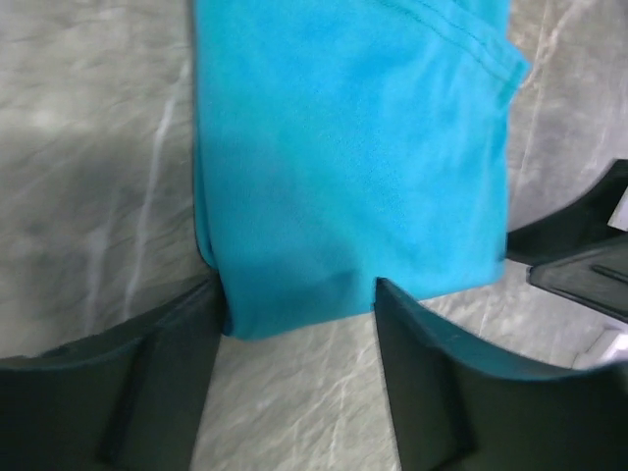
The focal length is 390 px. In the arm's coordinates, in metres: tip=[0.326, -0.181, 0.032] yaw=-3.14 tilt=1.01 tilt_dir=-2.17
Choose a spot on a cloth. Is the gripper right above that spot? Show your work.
Cloth: pixel (349, 166)
Going straight down, the gripper lands at: (285, 280)
Error right in the picture ≈ 0.033 m
Error up in the picture ≈ 0.047 m
Picture right, in the arm's axes = (cos(yaw), sin(yaw)) = (cos(-3.14), sin(-3.14)) = (-1.000, -0.002)
Picture up, in the arm's axes = (-sin(yaw), cos(yaw)) = (0.002, -1.000)
Move = error right × picture right + error up × picture up = 0.033 × (-1.000, -0.002) + 0.047 × (0.002, -1.000) = (-0.033, -0.047) m
New position = tip + move = (0.326, -0.181) + (-0.033, -0.047) = (0.293, -0.228) m
Distance to move = √((-0.033)² + (-0.047)²) = 0.057 m
Lined up (within 0.02 m)? 0.057 ≥ 0.02, so no
